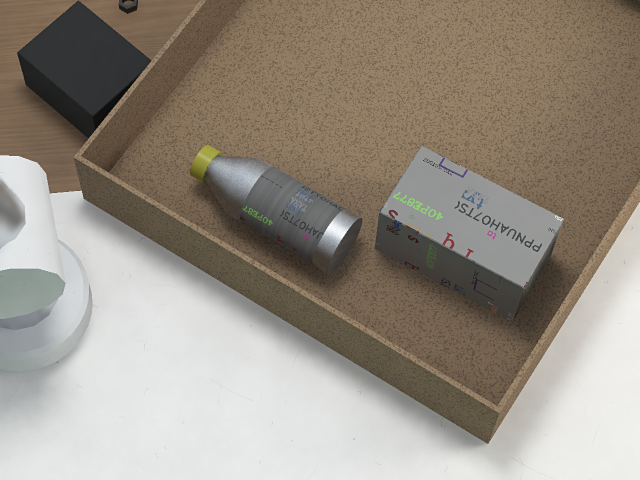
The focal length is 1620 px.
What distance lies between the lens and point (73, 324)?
1.302m

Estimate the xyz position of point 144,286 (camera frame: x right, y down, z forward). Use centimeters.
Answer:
(-14.6, 3.9, 135.4)

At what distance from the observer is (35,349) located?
4.234 feet

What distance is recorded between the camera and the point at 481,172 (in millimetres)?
1403

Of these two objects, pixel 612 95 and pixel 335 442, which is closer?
pixel 335 442

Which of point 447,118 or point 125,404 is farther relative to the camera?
point 447,118

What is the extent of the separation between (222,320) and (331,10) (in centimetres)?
31.6

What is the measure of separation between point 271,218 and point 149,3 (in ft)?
0.881

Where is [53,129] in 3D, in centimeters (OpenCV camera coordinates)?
(-23.2, -9.6, 141.4)

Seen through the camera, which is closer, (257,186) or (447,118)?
(257,186)

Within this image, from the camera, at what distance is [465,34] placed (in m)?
1.462

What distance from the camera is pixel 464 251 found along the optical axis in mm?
1292

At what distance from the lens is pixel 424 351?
1.331 meters

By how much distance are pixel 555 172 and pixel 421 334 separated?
19.3 cm

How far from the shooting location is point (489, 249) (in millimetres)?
1293

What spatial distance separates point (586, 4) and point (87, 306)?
1.750ft

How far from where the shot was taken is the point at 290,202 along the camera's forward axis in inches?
52.23

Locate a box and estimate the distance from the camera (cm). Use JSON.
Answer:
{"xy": [81, 67], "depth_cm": 137.7}
